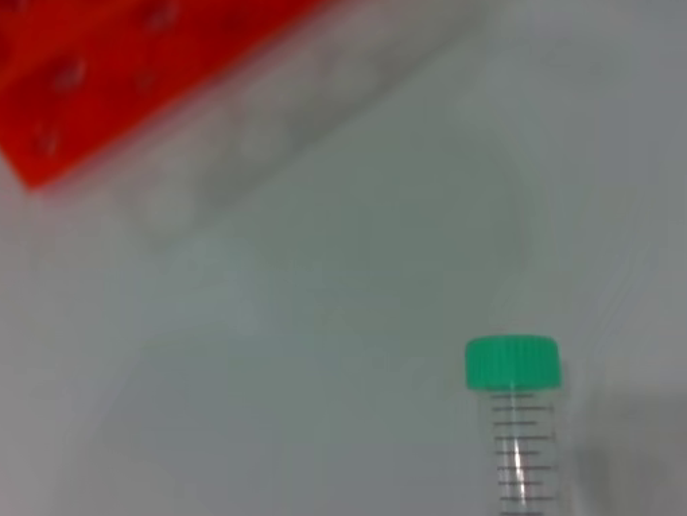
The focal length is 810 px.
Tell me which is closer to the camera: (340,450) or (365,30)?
(340,450)

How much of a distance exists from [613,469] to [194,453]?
0.125 m

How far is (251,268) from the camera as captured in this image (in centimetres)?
26.7

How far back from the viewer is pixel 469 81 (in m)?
0.296

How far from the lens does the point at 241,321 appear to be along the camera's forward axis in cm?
26.1

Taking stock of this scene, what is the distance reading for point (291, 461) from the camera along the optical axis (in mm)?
245

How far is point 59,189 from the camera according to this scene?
0.912ft

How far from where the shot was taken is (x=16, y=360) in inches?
10.04

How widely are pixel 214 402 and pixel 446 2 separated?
17.1 centimetres

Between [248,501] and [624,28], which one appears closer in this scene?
[248,501]

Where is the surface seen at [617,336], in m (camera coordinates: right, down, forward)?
(0.087, 0.025, 0.262)

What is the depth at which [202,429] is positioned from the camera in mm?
248

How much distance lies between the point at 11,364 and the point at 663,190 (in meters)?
0.221

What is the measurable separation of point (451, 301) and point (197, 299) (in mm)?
82

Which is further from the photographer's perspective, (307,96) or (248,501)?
(307,96)

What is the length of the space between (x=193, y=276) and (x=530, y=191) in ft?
0.385

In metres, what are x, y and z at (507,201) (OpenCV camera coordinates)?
(0.056, -0.019, 0.279)

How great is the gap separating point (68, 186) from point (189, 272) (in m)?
0.054

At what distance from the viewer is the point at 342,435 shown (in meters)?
0.248

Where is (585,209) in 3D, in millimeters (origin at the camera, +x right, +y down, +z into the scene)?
(81, -16, 278)

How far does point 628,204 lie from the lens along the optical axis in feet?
0.919
